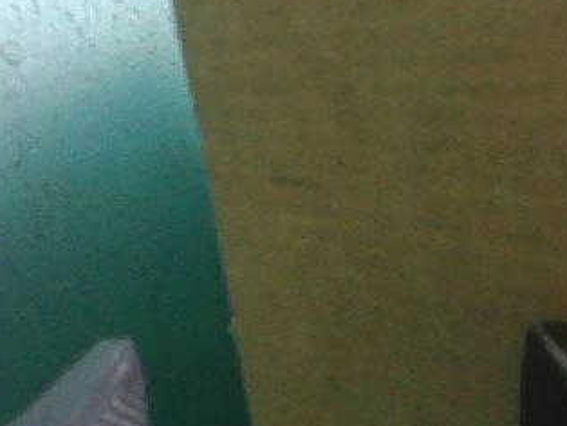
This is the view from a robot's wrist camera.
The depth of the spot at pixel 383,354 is 14.6 centimetres.
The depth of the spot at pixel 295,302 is 15.8 centimetres.
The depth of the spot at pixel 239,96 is 15.0 centimetres.
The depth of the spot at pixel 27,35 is 28.0 centimetres.
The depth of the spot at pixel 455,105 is 11.9 centimetres.
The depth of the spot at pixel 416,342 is 14.0 centimetres.
